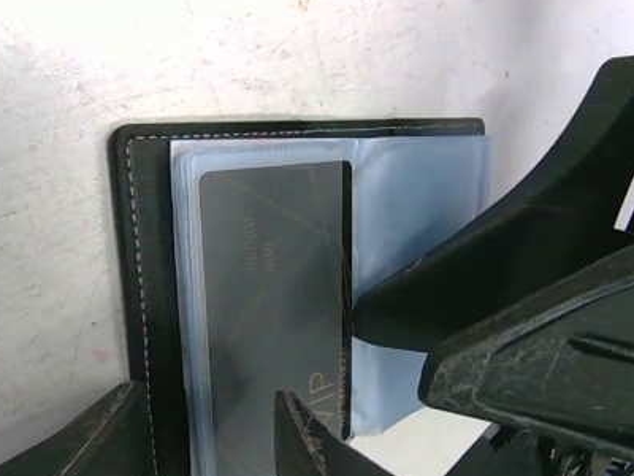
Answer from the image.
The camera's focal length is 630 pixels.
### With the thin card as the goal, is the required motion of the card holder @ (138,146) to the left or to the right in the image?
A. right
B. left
A

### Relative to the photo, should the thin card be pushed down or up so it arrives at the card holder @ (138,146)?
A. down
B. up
B

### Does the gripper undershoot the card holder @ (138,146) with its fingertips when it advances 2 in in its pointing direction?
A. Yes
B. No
B

